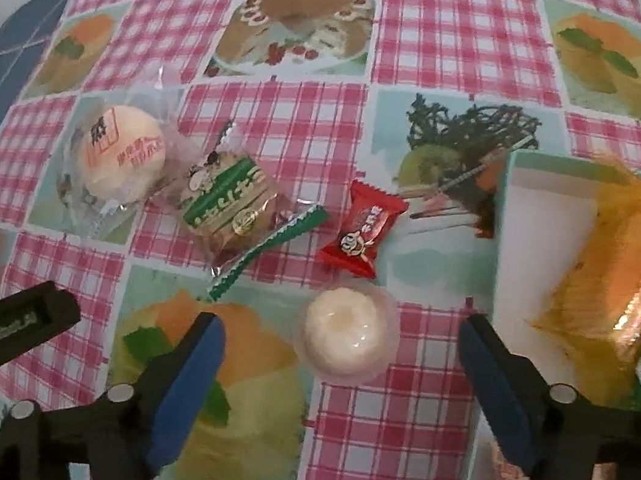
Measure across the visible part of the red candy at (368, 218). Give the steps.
Physical size ≈ 4.1 cm
Edge pixels: (345, 270), (382, 190)
Size in the image = √((382 − 345)² + (270 − 190)²) = 88 px
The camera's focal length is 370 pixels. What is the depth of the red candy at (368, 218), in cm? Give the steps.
Distance = focal length × physical size / size in the image = 370 × 4.1 / 88 = 17.2 cm
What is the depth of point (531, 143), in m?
0.187
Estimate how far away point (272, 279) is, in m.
0.174
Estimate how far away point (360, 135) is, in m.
0.200
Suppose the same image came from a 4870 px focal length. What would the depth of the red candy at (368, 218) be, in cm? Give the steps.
Distance = focal length × physical size / size in the image = 4870 × 4.1 / 88 = 226.9 cm
